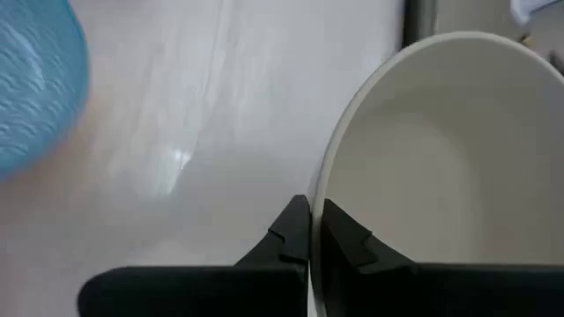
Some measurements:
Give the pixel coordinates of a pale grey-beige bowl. column 423, row 167
